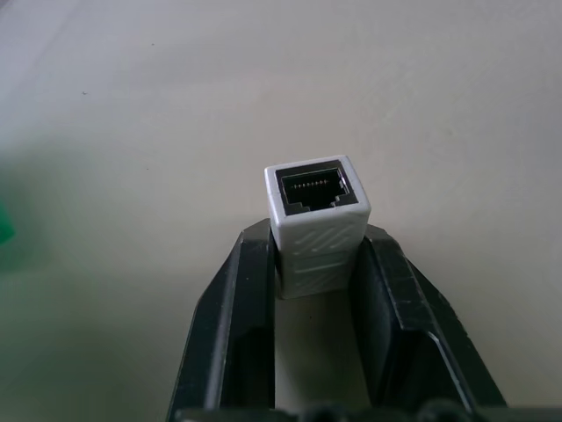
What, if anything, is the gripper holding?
The gripper is holding a small white connector block with a socket between its two fingers.
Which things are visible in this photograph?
White socket block, black gripper fingers, pale surface, green item at left edge
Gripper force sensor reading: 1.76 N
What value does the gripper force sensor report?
The gripper force sensor reports 1.76 N.
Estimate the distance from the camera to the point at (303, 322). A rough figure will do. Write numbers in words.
Nine centimetres.
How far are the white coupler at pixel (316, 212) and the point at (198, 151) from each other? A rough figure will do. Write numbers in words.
Eight centimetres.
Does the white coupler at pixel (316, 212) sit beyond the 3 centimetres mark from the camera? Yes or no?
Yes.
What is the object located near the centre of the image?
It is a small white block with a network-style socket in its end.
